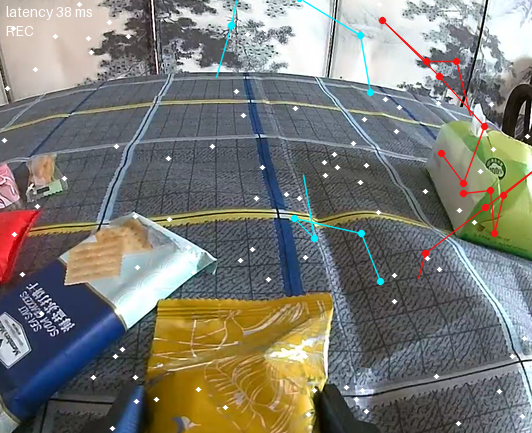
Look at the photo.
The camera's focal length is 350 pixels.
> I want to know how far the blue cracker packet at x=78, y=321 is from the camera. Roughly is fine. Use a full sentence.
In camera coordinates, the blue cracker packet at x=78, y=321 has a depth of 116 mm.
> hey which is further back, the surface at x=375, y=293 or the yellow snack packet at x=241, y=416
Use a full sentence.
Of the pair the surface at x=375, y=293 and the yellow snack packet at x=241, y=416, the one farther out is the surface at x=375, y=293.
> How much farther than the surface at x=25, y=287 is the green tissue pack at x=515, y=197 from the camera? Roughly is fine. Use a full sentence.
Subtracting the depth of the surface at x=25, y=287 from that of the green tissue pack at x=515, y=197 gives 56 mm.
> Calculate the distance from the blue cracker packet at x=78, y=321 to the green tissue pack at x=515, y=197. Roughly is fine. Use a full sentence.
distance from the blue cracker packet at x=78, y=321 to the green tissue pack at x=515, y=197 is roughly 252 mm
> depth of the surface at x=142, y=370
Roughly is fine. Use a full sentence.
The camera is separated from the surface at x=142, y=370 by 118 mm.
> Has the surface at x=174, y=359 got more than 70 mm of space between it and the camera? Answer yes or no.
yes
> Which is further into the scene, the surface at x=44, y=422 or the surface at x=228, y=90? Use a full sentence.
Of the surface at x=44, y=422 and the surface at x=228, y=90, the more remote from the camera is the surface at x=228, y=90.
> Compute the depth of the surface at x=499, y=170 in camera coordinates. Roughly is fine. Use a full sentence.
The camera's distance to the surface at x=499, y=170 comes out to 191 mm.
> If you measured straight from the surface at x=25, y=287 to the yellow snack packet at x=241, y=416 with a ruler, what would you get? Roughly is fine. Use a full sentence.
Between the surface at x=25, y=287 and the yellow snack packet at x=241, y=416, the distance is 113 mm.
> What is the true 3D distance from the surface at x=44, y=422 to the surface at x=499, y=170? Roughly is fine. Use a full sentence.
As the crow flies, the surface at x=44, y=422 to the surface at x=499, y=170 is 284 mm.
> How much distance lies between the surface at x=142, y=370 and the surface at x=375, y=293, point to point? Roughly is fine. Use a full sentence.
The distance from the surface at x=142, y=370 to the surface at x=375, y=293 is 110 mm.
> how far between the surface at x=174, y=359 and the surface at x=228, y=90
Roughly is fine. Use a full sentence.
The surface at x=174, y=359 and the surface at x=228, y=90 are 353 mm apart.
